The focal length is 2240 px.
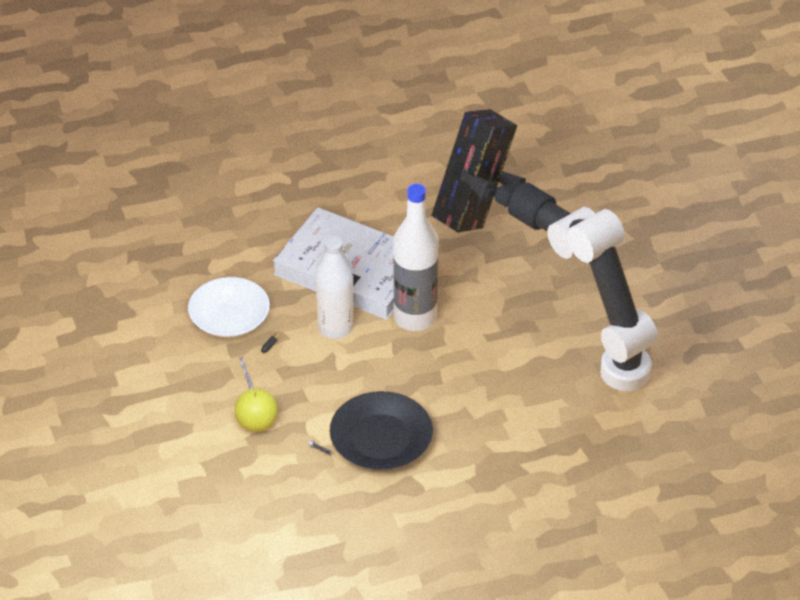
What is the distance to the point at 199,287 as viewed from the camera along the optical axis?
3.985 metres

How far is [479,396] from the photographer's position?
3805 mm

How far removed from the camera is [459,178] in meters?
3.926

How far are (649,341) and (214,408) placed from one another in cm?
74.1

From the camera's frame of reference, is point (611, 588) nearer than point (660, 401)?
Yes

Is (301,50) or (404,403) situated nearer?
(404,403)

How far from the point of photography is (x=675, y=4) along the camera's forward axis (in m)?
4.552

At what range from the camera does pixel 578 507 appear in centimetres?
363.7

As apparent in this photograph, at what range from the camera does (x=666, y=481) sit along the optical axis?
12.060ft

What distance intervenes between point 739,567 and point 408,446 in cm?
57.9

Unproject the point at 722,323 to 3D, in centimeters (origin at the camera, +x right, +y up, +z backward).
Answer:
(56.5, -4.1, -392.7)

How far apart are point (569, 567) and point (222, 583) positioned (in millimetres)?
549

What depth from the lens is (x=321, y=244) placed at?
401.2cm

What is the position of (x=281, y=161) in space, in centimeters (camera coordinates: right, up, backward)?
(-22.3, 26.1, -421.8)

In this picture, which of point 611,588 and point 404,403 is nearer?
point 611,588

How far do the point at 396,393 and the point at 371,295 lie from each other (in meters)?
0.223

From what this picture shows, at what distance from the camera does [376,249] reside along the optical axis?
4.004 meters
